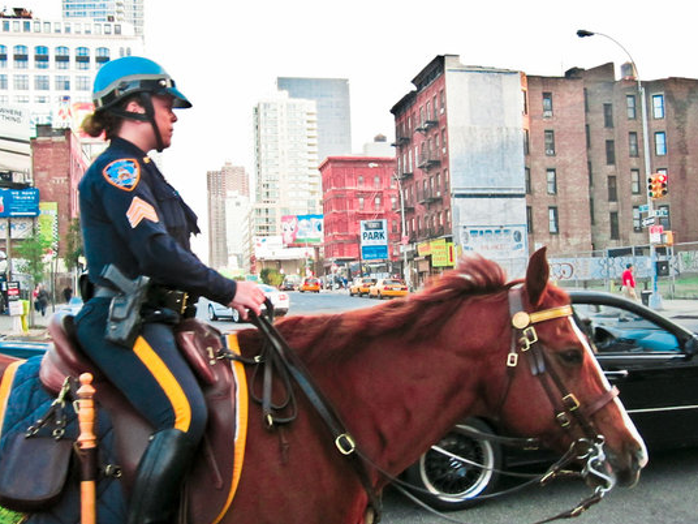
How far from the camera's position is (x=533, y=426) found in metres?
2.40

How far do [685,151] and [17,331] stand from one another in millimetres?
57403

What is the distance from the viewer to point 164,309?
7.49 feet

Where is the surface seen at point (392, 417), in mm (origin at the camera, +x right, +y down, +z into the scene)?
(178, 634, 2396)

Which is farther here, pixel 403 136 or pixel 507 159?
pixel 403 136

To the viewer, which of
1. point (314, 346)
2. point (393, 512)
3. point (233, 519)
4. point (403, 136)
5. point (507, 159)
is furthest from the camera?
point (403, 136)

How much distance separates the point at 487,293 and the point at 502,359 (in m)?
0.30

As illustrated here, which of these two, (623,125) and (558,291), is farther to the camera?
(623,125)

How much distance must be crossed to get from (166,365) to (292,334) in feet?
1.87

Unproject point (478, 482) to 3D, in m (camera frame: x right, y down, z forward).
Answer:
(1.10, 1.87, 4.97)

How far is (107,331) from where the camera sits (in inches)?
82.9

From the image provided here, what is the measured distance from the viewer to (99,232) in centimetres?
227

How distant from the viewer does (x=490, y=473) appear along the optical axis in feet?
16.4

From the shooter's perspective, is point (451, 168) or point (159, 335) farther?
point (451, 168)

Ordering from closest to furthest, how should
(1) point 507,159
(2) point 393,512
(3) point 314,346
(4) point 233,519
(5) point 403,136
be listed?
(4) point 233,519 < (3) point 314,346 < (2) point 393,512 < (1) point 507,159 < (5) point 403,136

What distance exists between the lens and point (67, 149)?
64.0 metres

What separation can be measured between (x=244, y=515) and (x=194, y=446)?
295 mm

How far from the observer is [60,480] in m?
2.04

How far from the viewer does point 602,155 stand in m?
55.1

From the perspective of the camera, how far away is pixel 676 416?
534cm

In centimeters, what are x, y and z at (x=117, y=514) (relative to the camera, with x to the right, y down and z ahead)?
(-80, 87, 205)

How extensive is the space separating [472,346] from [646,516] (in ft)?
10.6

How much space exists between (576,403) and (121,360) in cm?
175
